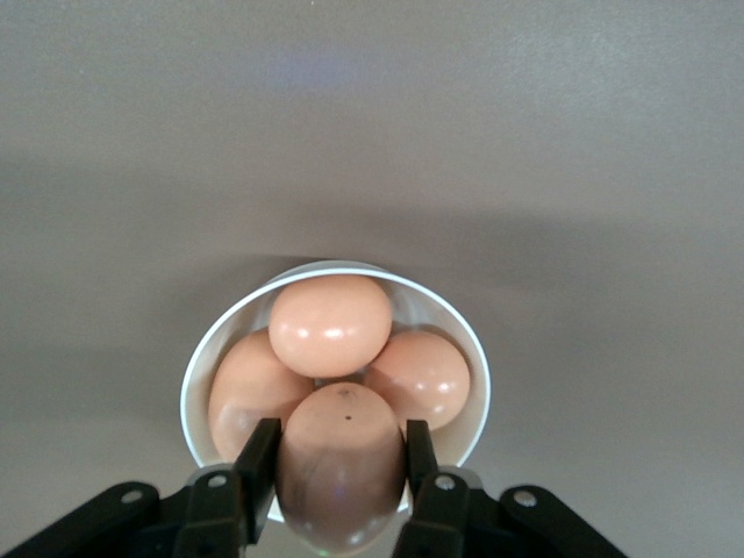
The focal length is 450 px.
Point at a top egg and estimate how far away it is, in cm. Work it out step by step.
Pixel: (331, 320)
Opposite edges: (269, 326), (391, 326)
Size in the image = 391 - 269 = 122 px
Physical size ≈ 4.6 cm
Depth = focal length · physical size / size in the image = 450 · 4.6 / 122 = 17.0 cm
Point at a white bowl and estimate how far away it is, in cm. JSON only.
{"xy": [420, 307], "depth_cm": 19.6}
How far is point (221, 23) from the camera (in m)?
0.162
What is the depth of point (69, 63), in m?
0.160
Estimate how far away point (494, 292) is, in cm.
21.4
